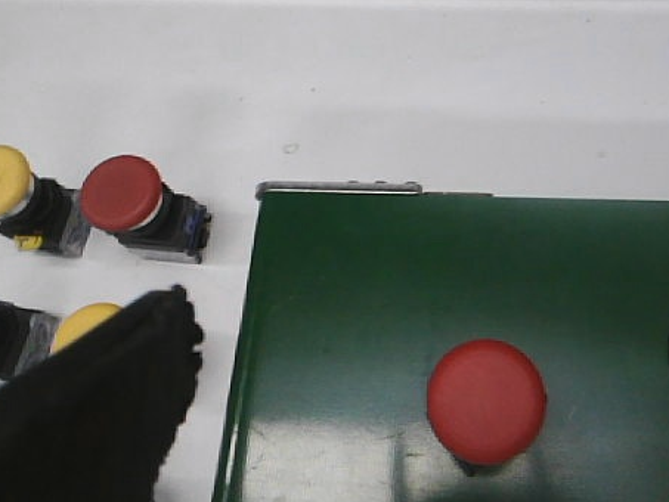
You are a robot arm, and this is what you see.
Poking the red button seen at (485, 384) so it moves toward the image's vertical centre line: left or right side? right
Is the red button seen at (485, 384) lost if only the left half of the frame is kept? yes
